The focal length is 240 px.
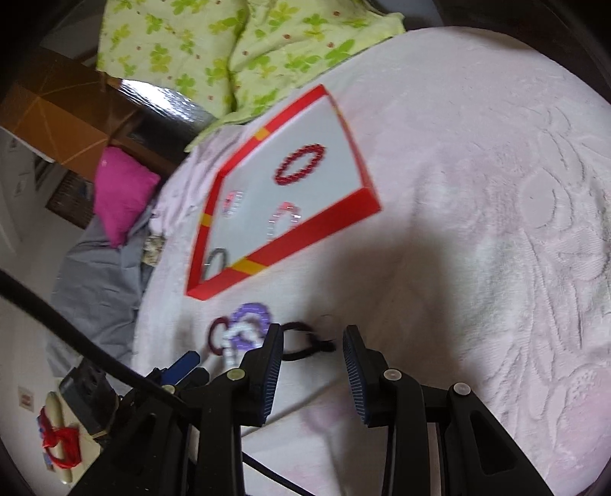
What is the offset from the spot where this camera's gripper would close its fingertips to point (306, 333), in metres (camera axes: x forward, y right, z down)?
(0.044, -0.003, 0.012)

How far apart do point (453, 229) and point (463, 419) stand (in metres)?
0.12

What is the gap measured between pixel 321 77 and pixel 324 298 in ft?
1.67

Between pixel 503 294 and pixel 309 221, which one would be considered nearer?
pixel 503 294

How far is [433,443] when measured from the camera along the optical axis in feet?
0.30

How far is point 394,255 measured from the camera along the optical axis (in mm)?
153

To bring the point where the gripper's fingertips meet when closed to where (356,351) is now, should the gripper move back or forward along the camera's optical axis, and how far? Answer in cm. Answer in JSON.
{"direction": "back", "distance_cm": 3.5}

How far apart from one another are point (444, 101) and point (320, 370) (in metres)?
0.28

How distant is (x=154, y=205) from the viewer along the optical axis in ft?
2.36

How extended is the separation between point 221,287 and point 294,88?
1.640ft

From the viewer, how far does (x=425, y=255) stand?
0.452ft

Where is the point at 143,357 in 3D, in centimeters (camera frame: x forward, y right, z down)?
(46.7, -43.3, 23.0)

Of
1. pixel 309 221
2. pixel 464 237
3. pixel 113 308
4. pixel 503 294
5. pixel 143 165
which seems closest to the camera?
pixel 503 294

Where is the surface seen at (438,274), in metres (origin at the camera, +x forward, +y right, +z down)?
(0.128, 0.079, 0.003)

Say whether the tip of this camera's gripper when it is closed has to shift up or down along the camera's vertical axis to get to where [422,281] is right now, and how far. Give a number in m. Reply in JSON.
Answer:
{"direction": "up", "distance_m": 0.029}

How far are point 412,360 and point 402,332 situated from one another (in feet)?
0.06

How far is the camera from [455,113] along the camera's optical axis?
0.510 feet

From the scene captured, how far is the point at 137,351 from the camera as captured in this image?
52.9 centimetres

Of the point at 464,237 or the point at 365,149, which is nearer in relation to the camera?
the point at 464,237

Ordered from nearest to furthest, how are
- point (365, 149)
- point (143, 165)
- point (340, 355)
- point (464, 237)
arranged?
point (464, 237) → point (340, 355) → point (365, 149) → point (143, 165)

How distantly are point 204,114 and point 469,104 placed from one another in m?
1.04

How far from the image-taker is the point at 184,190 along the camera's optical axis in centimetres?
57.3

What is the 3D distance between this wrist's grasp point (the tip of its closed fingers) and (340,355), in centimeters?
3.6

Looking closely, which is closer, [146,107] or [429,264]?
[429,264]

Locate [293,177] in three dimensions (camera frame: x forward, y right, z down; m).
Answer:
(0.252, -0.018, -0.103)

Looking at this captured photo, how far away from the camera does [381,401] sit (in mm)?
71

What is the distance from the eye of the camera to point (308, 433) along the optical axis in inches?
5.47
